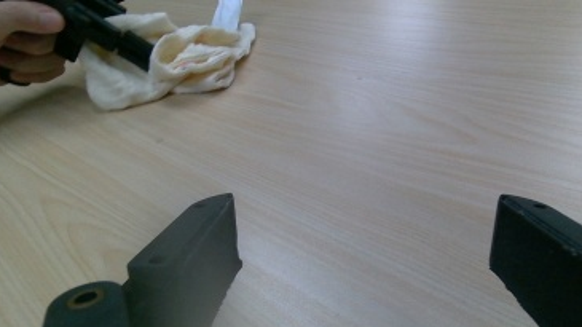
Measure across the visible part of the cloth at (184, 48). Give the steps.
True span ≈ 15.8 cm
Edges: (85, 69), (254, 35)
Span in the image = √((254 − 85)² + (69 − 35)²) = 172 px
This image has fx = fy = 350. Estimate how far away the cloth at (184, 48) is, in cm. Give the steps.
Distance from the camera = focal length × true span / span in the image = 350 × 15.8 / 172 = 32.2 cm
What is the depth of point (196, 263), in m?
0.072
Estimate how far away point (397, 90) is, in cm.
26.1
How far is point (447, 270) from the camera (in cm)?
15.5
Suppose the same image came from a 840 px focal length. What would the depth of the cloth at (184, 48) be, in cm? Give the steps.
Distance from the camera = focal length × true span / span in the image = 840 × 15.8 / 172 = 77.2 cm
